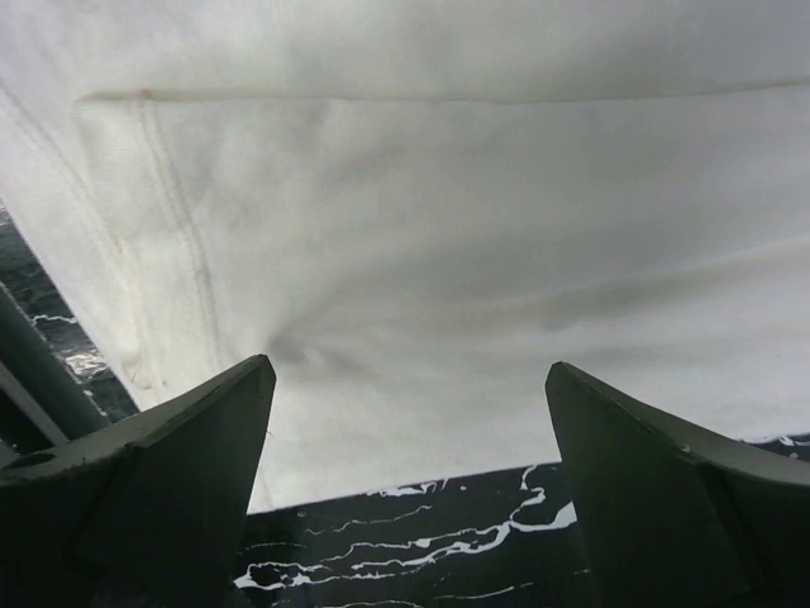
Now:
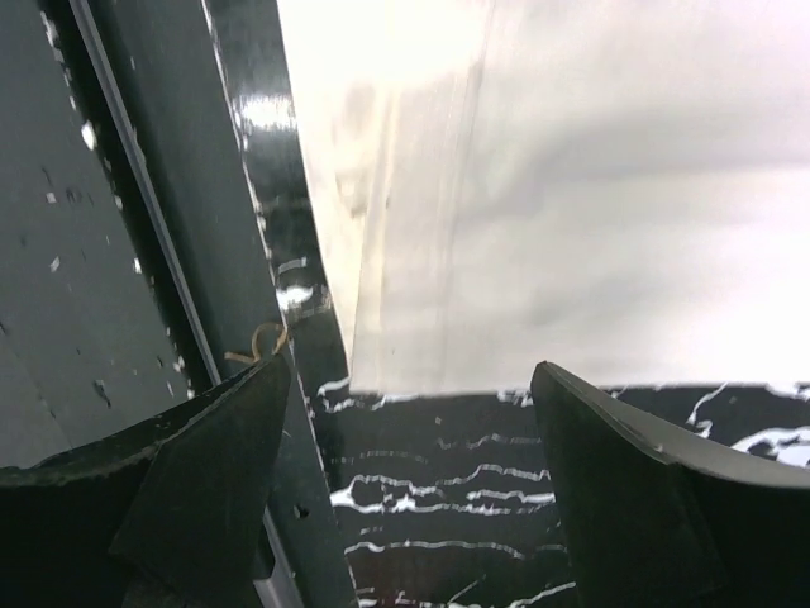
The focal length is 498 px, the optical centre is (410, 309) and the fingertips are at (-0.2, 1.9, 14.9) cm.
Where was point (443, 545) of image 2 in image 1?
[348, 605]
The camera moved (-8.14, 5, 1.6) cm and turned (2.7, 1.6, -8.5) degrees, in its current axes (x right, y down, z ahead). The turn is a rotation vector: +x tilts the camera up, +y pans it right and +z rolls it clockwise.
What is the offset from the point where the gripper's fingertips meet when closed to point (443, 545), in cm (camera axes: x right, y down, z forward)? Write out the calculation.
Same point in image 1: (348, 605)
Lens distortion: small
Corrected for the turn = (348, 605) rotated by (-2.7, -1.6, 8.5) degrees = (285, 625)
Shift in x = 285 − 443 = -158 px
Pixels from centre = 285 − 410 = -125 px
Depth = (focal length × move right − pixels from centre × move ahead) / shift = (498 × (-8.14) − (-125) × 1.6) / (-158) = (-4053.72 − (-200)) / (-158) = -3853.72 / (-158) = 24.4 cm
Right of the camera ≈ 1.7 cm
Down from the camera ≈ 11.7 cm
From the fingertips = (right, down, depth) − fingertips = (1.7, 11.7, 24.4) − (-0.2, 1.9, 14.9) = (1.9, 9.8, 9.5) cm
Between the fingers? no
